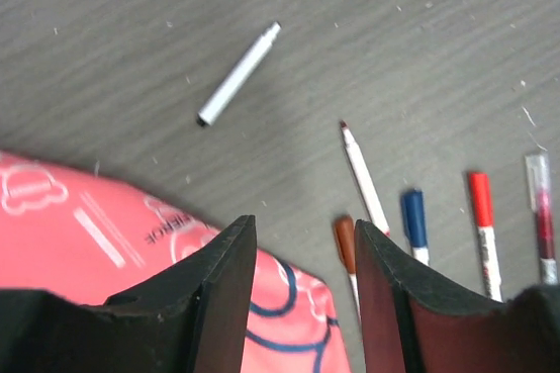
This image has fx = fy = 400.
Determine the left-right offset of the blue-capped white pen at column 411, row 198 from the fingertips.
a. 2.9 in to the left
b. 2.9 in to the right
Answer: b
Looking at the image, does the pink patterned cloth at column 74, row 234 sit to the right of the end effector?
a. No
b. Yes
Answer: a
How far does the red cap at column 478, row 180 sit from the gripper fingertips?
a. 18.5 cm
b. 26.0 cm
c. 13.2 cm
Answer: a
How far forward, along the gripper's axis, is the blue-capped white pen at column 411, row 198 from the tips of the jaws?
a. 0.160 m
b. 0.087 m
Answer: b
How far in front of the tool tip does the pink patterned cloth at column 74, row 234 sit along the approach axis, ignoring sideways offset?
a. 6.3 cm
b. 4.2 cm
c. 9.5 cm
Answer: b
